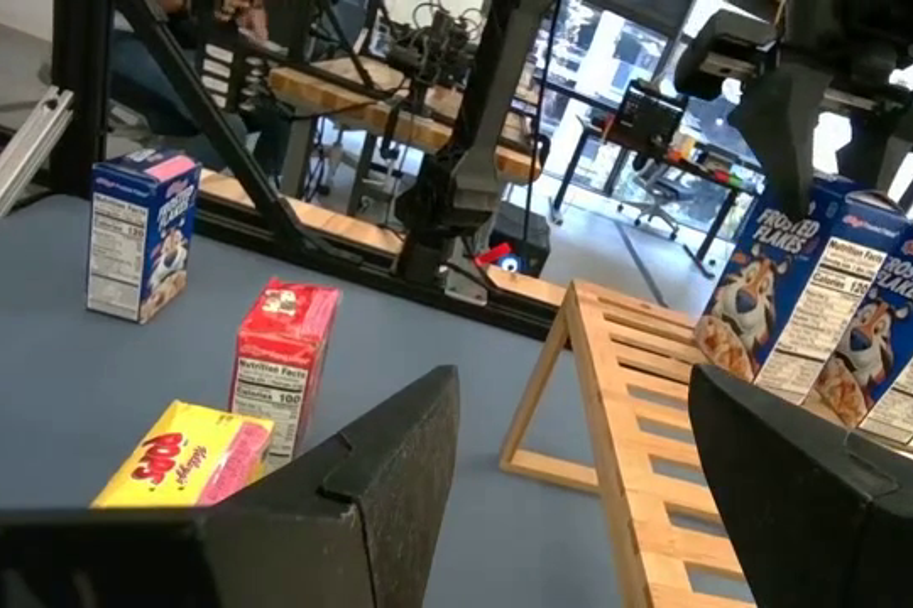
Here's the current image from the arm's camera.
How long is the blue cereal box near (146, 179) physically (centimeters)? Number only.

13.2

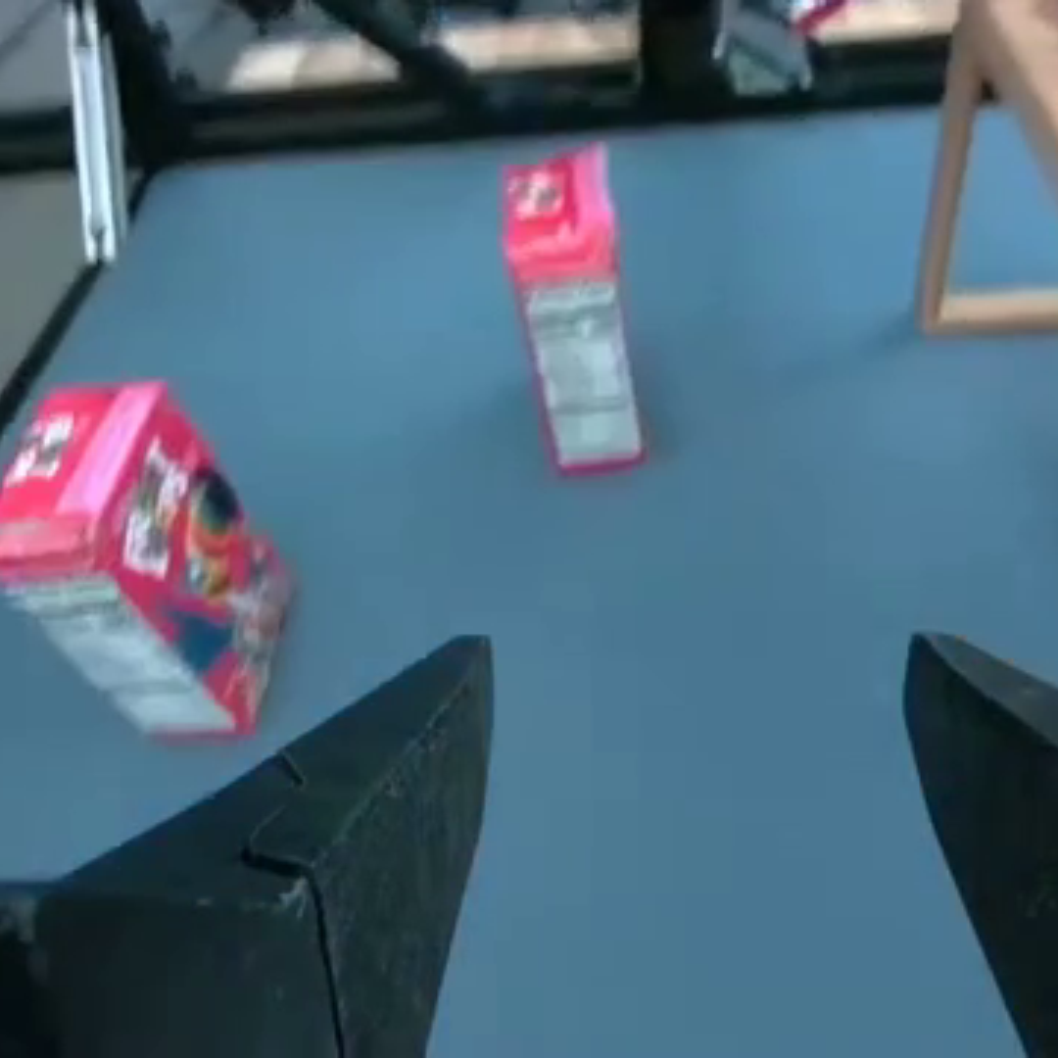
How long is the box near (119, 545) physically (centimeters)? Number only.

12.4

